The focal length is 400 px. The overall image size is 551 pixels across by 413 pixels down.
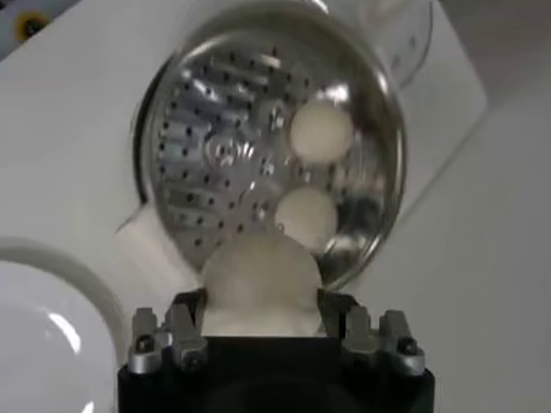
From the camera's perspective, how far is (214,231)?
1.426 ft

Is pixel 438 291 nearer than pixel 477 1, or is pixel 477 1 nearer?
pixel 438 291

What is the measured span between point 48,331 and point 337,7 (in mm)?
650

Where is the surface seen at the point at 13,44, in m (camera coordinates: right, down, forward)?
(-0.597, -0.371, 0.865)

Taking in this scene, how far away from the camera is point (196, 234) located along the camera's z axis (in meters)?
0.425

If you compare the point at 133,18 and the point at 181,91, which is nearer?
the point at 181,91

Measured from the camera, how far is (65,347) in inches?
19.32

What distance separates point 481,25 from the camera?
1.234m

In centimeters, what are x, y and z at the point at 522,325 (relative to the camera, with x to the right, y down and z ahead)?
(28.5, 13.8, 48.4)

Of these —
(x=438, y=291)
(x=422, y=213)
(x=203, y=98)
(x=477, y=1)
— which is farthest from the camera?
(x=477, y=1)

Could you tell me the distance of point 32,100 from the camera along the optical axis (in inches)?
18.33

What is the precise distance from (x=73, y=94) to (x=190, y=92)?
0.187 metres

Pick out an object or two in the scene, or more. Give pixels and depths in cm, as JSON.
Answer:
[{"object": "steel steamer", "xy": [360, 240], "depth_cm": 46.7}]

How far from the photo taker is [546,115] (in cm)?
74.0

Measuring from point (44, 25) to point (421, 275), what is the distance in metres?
0.963

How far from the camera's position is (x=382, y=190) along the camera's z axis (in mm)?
479

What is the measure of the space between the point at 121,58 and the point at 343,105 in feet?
0.970

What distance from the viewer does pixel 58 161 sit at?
48.3 cm
